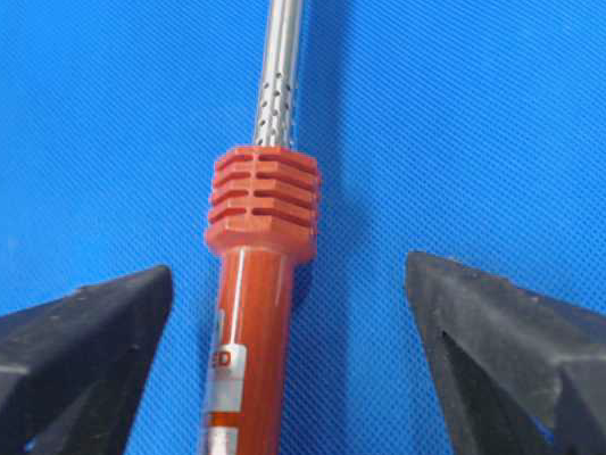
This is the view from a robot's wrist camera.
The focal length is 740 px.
Q1. camera to the point at (209, 154) distance pls
A1. About 6.8in from the camera.

Q2. From this vantage point, how far off is the point at (458, 27)?
A2. 6.9in or so.

Q3. How far into the scene is the point at (331, 448), counting from the camera?
A3. Around 5.5in.

Q4. What is the true 3D distance from the point at (456, 117) to the point at (458, 27)?
A4. About 1.0in, straight-line.

Q5. i need the depth for the point at (339, 234)
A5. Looks like 6.2in.

Q6. How far does the point at (456, 117) lie from the point of view of this shot?
A6. 6.5in, roughly.

Q7. Say whether the point at (183, 385) is located less than 3in from the camera that shot this. True or false?
A7. False

